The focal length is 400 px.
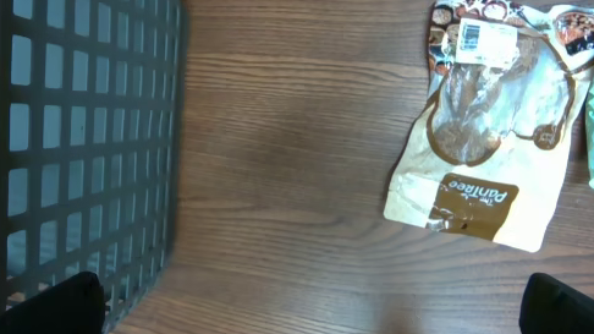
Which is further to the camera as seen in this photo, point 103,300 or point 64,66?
point 64,66

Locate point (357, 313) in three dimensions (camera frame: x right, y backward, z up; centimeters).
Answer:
(6.6, -43.2, -15.9)

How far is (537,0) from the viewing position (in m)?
0.361

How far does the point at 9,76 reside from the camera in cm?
20.8

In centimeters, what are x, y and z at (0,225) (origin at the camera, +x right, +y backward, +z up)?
(-15.6, -21.2, -3.1)

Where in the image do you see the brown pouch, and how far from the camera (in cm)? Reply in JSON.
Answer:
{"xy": [494, 118], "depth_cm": 35.9}

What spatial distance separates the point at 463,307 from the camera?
1.331ft

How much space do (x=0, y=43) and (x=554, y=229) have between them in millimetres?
452

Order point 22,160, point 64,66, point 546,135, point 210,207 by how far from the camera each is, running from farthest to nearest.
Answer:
1. point 210,207
2. point 546,135
3. point 64,66
4. point 22,160

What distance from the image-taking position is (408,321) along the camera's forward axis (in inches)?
16.55

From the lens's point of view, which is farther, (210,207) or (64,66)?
(210,207)

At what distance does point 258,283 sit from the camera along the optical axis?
456mm

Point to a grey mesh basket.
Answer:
[48,118]

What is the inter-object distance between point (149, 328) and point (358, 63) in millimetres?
402

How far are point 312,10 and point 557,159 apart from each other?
0.916 ft

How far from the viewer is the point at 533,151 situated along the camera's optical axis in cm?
36.2

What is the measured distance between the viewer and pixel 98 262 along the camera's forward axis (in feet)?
1.031

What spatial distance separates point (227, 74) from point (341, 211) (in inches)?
7.67

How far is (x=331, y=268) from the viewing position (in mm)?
434
